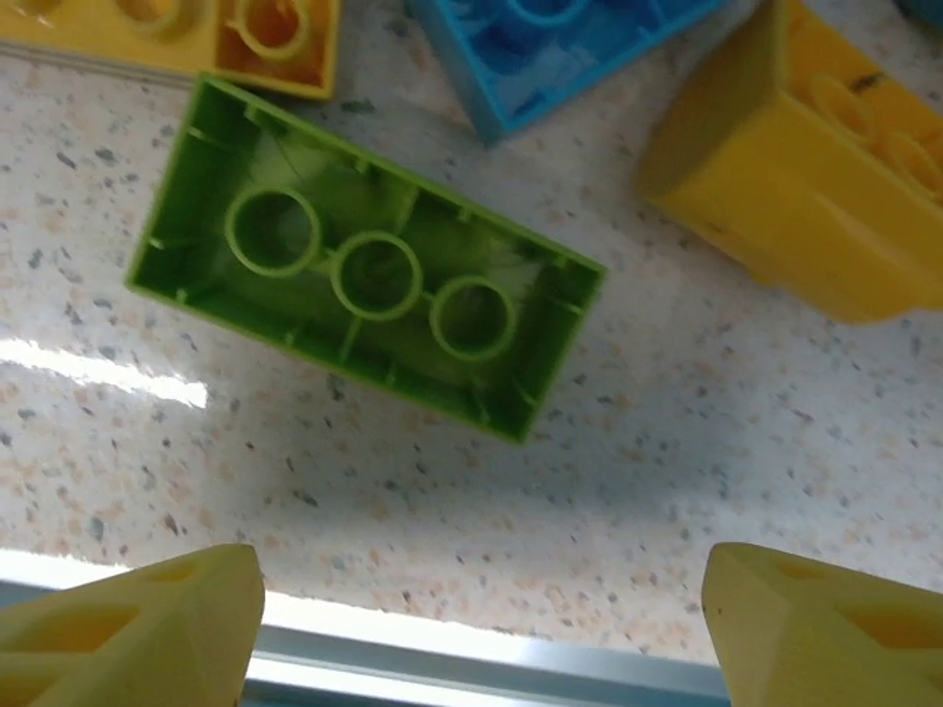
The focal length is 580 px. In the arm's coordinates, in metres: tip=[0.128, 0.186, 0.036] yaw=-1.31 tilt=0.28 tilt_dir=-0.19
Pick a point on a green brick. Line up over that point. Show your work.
Green brick: at (370, 282)
Spot straight below the gripper: (465, 499)
Offset right in the picture ~ -0.017 m
Offset up in the picture ~ 0.046 m
Picture right, in the arm's axes = (cos(yaw), sin(yaw)) = (cos(-1.31), sin(-1.31)) = (0.258, -0.966)
Picture up, in the arm's axes = (-sin(yaw), cos(yaw)) = (0.966, 0.258)
Move = offset right * picture right + offset up * picture up = -0.017 * (0.258, -0.966) + 0.046 * (0.966, 0.258) = (0.040, 0.028) m
New position = tip + move = (0.128, 0.186) + (0.040, 0.028) = (0.168, 0.214) m
Distance to move = sqrt(0.040**2 + 0.028**2) = 0.049 m
Lined up to begin with (within 0.02 m)? 0.049 >= 0.02, so no
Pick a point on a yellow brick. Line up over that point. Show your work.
Yellow brick: at (796, 193)
Spot straight below the gripper: (465, 499)
Offset right in the picture ~ 0.045 m
Offset up in the picture ~ 0.058 m
Picture right, in the arm's axes = (cos(yaw), sin(yaw)) = (cos(-1.31), sin(-1.31)) = (0.258, -0.966)
Picture up, in the arm's axes = (-sin(yaw), cos(yaw)) = (0.966, 0.258)
Move = offset right * picture right + offset up * picture up = 0.045 * (0.258, -0.966) + 0.058 * (0.966, 0.258) = (0.068, -0.029) m
New position = tip + move = (0.128, 0.186) + (0.068, -0.029) = (0.196, 0.157) m
Distance to move = sqrt(0.068**2 + (-0.029)**2) = 0.074 m
Lined up to begin with (within 0.02 m)? 0.074 >= 0.02, so no
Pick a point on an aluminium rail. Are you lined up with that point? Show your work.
Aluminium rail: at (444, 670)
Spot straight below the gripper: (465, 499)
Offset right in the picture ~ -0.006 m
Offset up in the picture ~ -0.044 m
Picture right, in the arm's axes = (cos(yaw), sin(yaw)) = (cos(-1.31), sin(-1.31)) = (0.258, -0.966)
Picture up, in the arm's axes = (-sin(yaw), cos(yaw)) = (0.966, 0.258)
Move = offset right * picture right + offset up * picture up = -0.006 * (0.258, -0.966) + (-0.044) * (0.966, 0.258) = (-0.044, -0.006) m
New position = tip + move = (0.128, 0.186) + (-0.044, -0.006) = (0.084, 0.180) m
Distance to move = sqrt((-0.044)**2 + (-0.006)**2) = 0.044 m
Lined up (within 0.02 m)? 0.044 >= 0.02, so no
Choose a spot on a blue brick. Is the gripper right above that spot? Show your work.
Blue brick: at (560, 44)
Spot straight below the gripper: (465, 499)
Offset right in the picture ~ 0.016 m
Offset up in the picture ~ 0.084 m
Picture right, in the arm's axes = (cos(yaw), sin(yaw)) = (cos(-1.31), sin(-1.31)) = (0.258, -0.966)
Picture up, in the arm's axes = (-sin(yaw), cos(yaw)) = (0.966, 0.258)
Move = offset right * picture right + offset up * picture up = 0.016 * (0.258, -0.966) + 0.084 * (0.966, 0.258) = (0.085, 0.006) m
New position = tip + move = (0.128, 0.186) + (0.085, 0.006) = (0.213, 0.192) m
Distance to move = sqrt(0.085**2 + 0.006**2) = 0.085 m
Lined up (within 0.02 m)? 0.085 >= 0.02, so no
